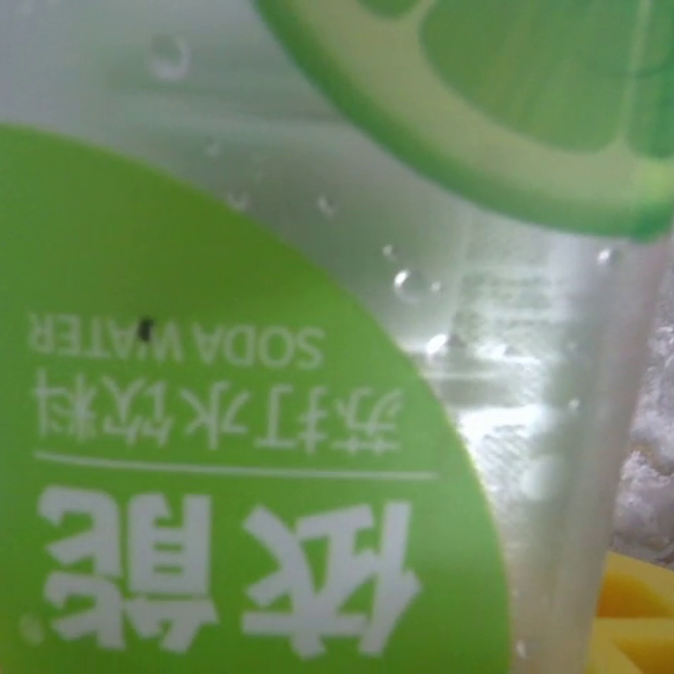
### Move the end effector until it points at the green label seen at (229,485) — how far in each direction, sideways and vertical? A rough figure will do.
left 4 mm, up 41 mm

